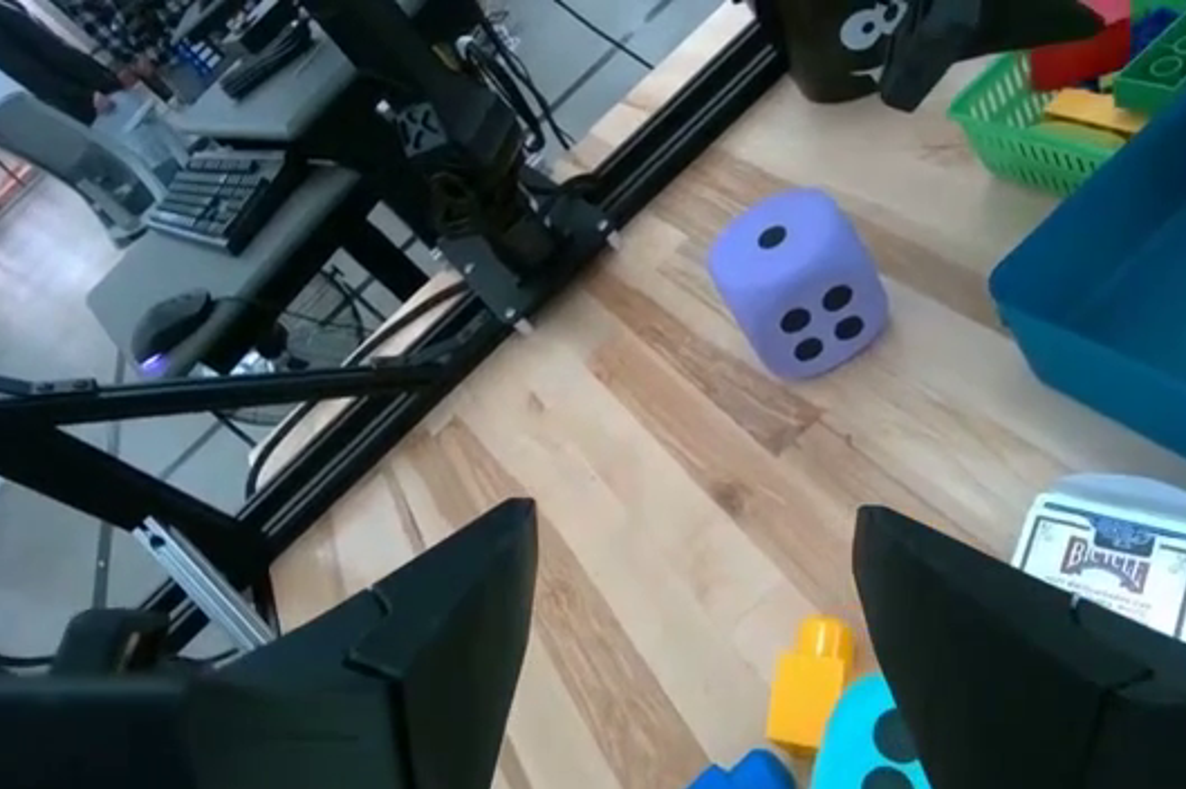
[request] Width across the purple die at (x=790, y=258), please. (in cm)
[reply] 7.7 centimetres.
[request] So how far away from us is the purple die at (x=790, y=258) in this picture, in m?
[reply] 0.390 metres.
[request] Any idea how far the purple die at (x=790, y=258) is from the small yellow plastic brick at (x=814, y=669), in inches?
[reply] 8.2 inches.
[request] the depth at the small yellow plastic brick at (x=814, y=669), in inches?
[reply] 12.4 inches.
